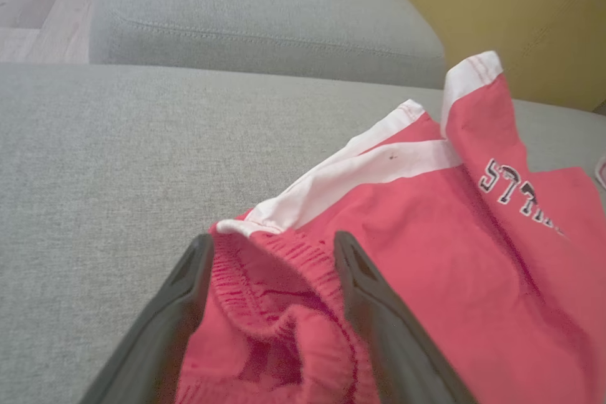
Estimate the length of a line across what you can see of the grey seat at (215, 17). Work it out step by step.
Physical size ≈ 52.1 cm
Opposite edges: (96, 9), (435, 34)
Apparent size = √((435 - 96)² + (34 - 9)²) = 340 px
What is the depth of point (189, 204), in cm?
16.9
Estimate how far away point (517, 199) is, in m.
0.175
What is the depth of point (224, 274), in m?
0.130
